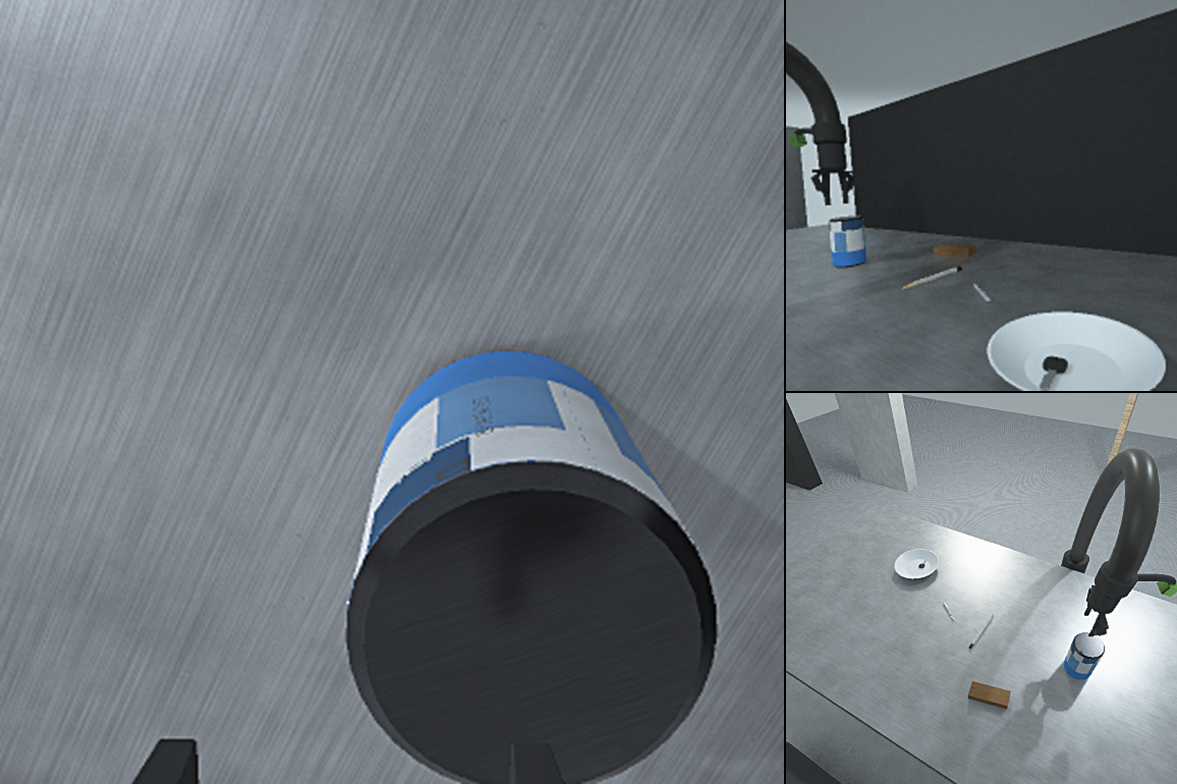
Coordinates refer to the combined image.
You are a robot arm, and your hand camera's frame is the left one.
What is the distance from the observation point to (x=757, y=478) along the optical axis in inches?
11.48

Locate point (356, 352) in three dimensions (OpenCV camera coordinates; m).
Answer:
(-0.010, -0.011, 0.290)

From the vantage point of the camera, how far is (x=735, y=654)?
12.06 inches

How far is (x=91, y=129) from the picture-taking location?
0.279 metres

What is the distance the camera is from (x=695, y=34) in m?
0.263

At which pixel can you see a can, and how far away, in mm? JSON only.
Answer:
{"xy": [523, 580], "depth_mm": 186}

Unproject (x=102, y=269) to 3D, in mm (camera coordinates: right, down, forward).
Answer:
(-83, -35, 288)

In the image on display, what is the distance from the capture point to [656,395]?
287mm

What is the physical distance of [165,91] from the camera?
10.83 inches

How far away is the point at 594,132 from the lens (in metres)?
0.271

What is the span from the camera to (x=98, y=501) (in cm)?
30.6
